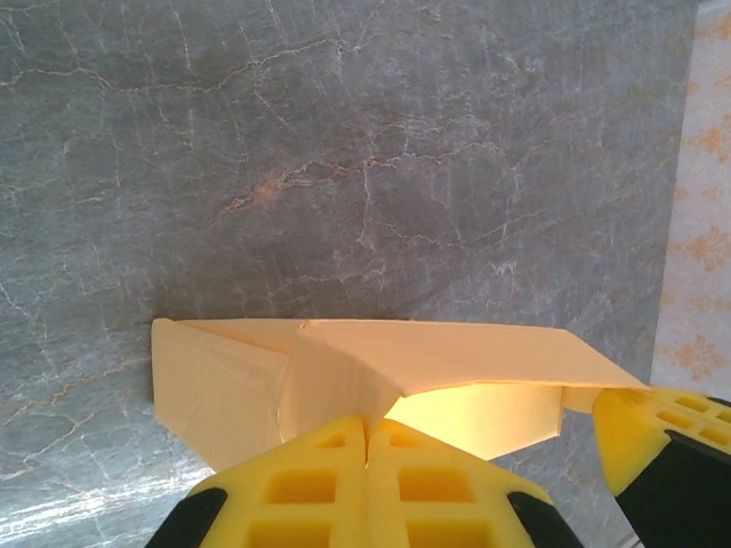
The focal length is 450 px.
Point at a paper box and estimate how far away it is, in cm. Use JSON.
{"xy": [242, 385], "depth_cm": 13.8}
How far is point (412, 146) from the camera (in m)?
0.270
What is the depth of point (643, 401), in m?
0.176
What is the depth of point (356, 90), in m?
0.240
